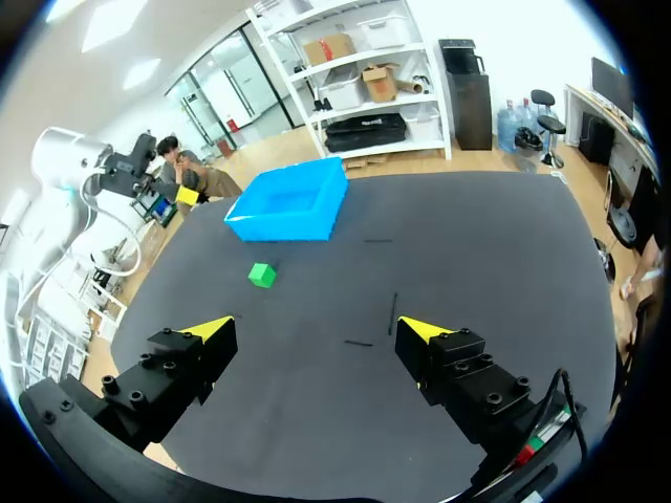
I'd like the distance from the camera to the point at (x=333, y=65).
118.0 cm
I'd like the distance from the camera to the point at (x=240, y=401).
24.2 cm
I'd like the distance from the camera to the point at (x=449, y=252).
28.1 cm
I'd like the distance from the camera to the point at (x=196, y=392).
6.0 cm
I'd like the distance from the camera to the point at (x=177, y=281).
49.7 cm
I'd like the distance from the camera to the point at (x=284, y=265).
39.0 cm
